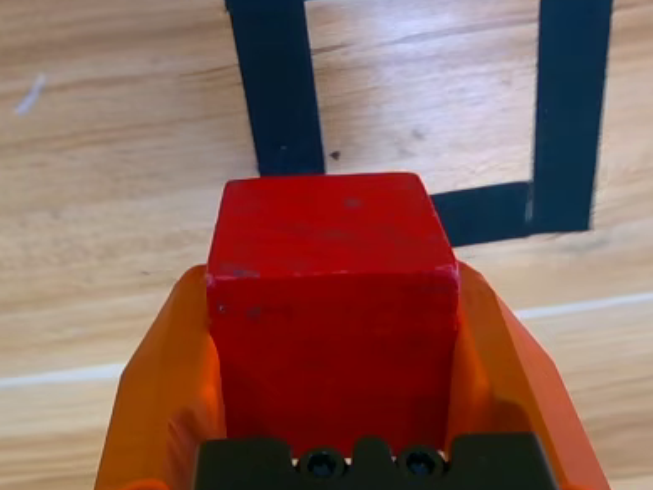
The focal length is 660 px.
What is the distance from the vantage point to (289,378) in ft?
0.361

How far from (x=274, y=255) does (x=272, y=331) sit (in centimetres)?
1.2

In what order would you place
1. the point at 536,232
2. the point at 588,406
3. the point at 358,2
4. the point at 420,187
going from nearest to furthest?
the point at 420,187 → the point at 358,2 → the point at 536,232 → the point at 588,406

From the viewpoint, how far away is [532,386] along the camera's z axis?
0.098m

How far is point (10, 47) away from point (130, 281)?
0.256 ft

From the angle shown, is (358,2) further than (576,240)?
No

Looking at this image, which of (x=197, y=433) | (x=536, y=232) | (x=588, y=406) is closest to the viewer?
(x=197, y=433)

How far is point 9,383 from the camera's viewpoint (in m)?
0.226

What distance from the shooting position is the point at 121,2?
6.68 inches

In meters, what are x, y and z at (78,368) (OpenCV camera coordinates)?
(-0.087, 0.043, 0.225)

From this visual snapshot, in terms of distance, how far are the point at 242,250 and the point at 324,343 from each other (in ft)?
0.066

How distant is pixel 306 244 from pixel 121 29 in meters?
0.099

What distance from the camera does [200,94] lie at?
18.3 cm

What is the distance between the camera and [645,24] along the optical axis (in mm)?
185

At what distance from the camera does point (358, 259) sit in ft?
0.346

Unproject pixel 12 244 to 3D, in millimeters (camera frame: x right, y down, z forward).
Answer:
(-98, 0, 200)

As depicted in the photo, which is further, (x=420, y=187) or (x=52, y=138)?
(x=52, y=138)

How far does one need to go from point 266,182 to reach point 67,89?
8.1 centimetres

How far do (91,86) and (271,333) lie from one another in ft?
0.359

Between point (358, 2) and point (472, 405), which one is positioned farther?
point (358, 2)

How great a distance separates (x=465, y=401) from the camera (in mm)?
106

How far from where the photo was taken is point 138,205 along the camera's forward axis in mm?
198

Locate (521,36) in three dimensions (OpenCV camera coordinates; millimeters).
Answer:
(53, -57, 184)
